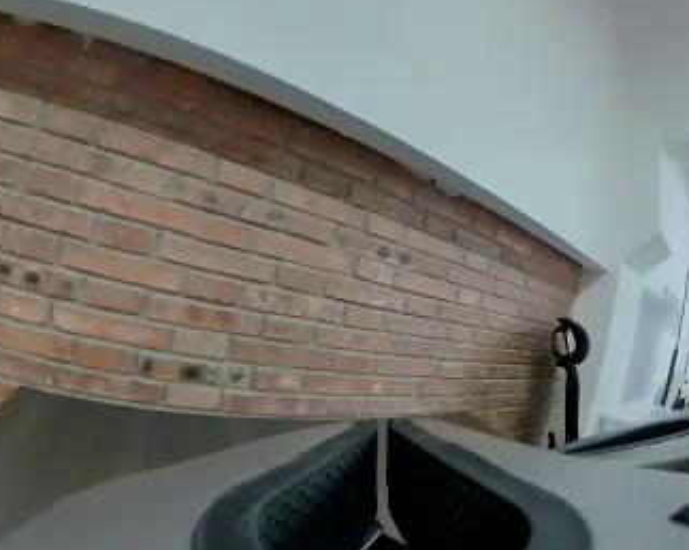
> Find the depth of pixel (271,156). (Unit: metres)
approx. 0.657 metres
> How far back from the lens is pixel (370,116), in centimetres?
approx. 59.9 centimetres
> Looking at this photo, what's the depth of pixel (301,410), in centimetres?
approx. 73.5 centimetres
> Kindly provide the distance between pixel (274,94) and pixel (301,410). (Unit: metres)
approx. 0.690 metres
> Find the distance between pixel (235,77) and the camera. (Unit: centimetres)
approx. 53.3 centimetres
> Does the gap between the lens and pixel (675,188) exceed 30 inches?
yes
